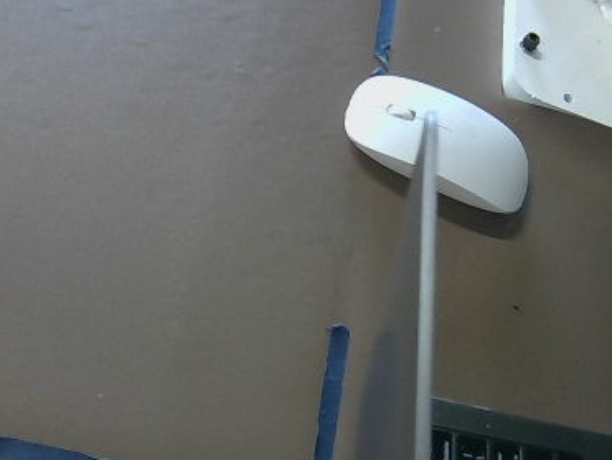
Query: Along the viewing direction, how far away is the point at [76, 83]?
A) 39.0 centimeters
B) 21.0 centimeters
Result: A
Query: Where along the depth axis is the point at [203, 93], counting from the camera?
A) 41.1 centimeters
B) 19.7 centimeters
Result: A
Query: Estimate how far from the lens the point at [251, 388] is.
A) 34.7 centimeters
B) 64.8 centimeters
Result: A
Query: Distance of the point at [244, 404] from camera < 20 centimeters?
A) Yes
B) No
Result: B
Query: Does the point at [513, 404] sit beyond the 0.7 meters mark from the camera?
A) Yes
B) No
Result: B
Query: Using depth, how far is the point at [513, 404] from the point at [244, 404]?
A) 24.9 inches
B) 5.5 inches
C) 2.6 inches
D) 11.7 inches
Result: B
